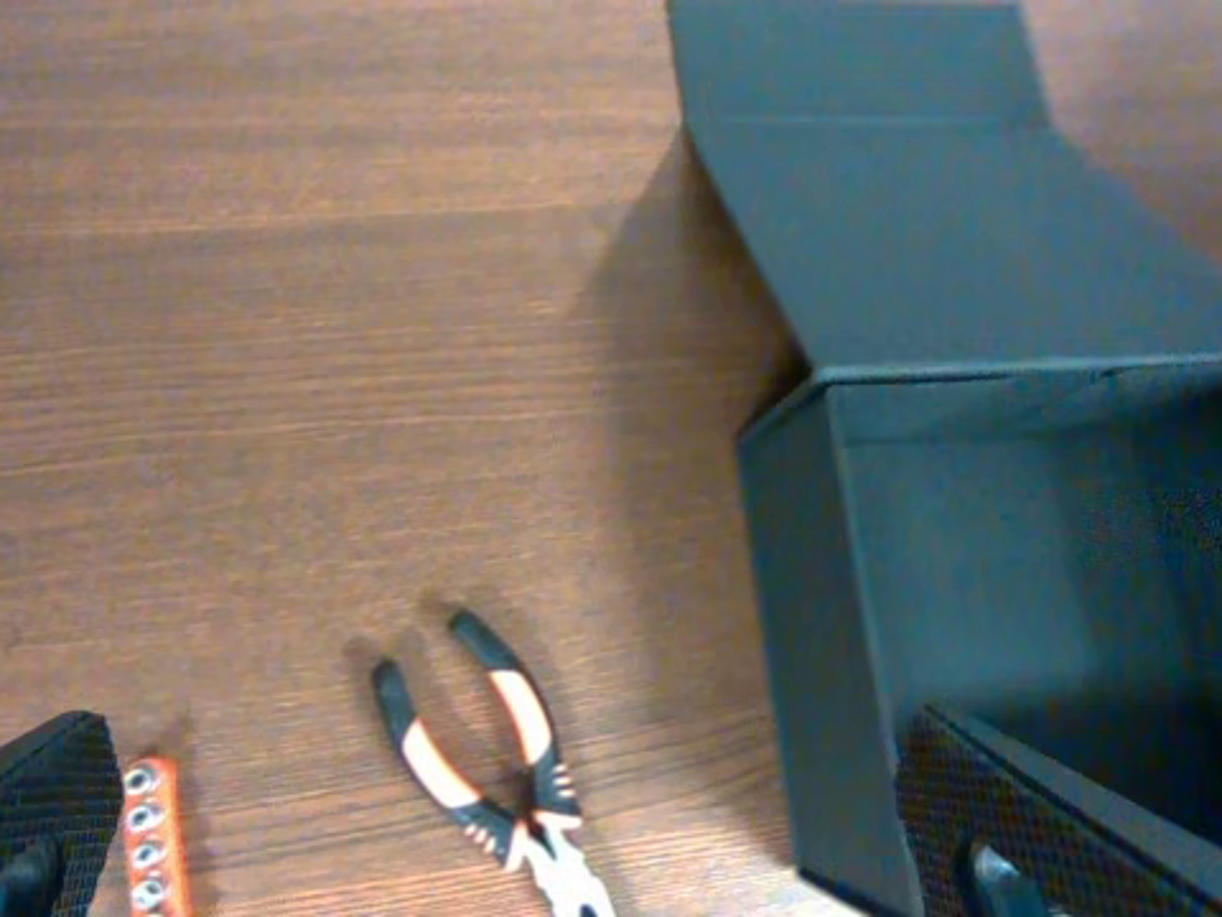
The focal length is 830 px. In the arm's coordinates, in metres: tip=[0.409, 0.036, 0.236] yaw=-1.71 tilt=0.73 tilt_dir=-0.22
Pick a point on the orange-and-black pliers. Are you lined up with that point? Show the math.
Orange-and-black pliers: at (520, 839)
Spot straight below the gripper: (461, 710)
Gap right in the picture: about 0.024 m
Gap up in the picture: about -0.046 m
Picture right, in the arm's axes = (cos(yaw), sin(yaw)) = (cos(-1.71), sin(-1.71)) = (-0.139, -0.990)
Picture up, in the arm's axes = (-sin(yaw), cos(yaw)) = (0.990, -0.139)
Move = gap right * picture right + gap up * picture up = 0.024 * (-0.139, -0.990) + (-0.046) * (0.990, -0.139) = (-0.049, -0.017) m
New position = tip + move = (0.409, 0.036) + (-0.049, -0.017) = (0.360, 0.019) m
Distance to move = sqrt((-0.049)^2 + (-0.017)^2) = 0.052 m
Lined up (within 0.02 m)? 0.052 >= 0.02, so no
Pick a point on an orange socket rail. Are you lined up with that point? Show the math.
Orange socket rail: at (159, 880)
Spot straight below the gripper: (461, 710)
Gap right in the picture: about -0.108 m
Gap up in the picture: about -0.061 m
Picture right, in the arm's axes = (cos(yaw), sin(yaw)) = (cos(-1.71), sin(-1.71)) = (-0.139, -0.990)
Picture up, in the arm's axes = (-sin(yaw), cos(yaw)) = (0.990, -0.139)
Move = gap right * picture right + gap up * picture up = -0.108 * (-0.139, -0.990) + (-0.061) * (0.990, -0.139) = (-0.045, 0.115) m
New position = tip + move = (0.409, 0.036) + (-0.045, 0.115) = (0.364, 0.151) m
Distance to move = sqrt((-0.045)^2 + 0.115^2) = 0.123 m
Lined up (within 0.02 m)? 0.123 >= 0.02, so no
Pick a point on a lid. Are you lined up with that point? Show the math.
Lid: at (961, 258)
Spot straight below the gripper: (461, 710)
Gap right in the picture: about 0.202 m
Gap up in the picture: about 0.184 m
Picture right, in the arm's axes = (cos(yaw), sin(yaw)) = (cos(-1.71), sin(-1.71)) = (-0.139, -0.990)
Picture up, in the arm's axes = (-sin(yaw), cos(yaw)) = (0.990, -0.139)
Move = gap right * picture right + gap up * picture up = 0.202 * (-0.139, -0.990) + 0.184 * (0.990, -0.139) = (0.154, -0.226) m
New position = tip + move = (0.409, 0.036) + (0.154, -0.226) = (0.563, -0.190) m
Distance to move = sqrt(0.154^2 + (-0.226)^2) = 0.273 m
Lined up (within 0.02 m)? 0.273 >= 0.02, so no
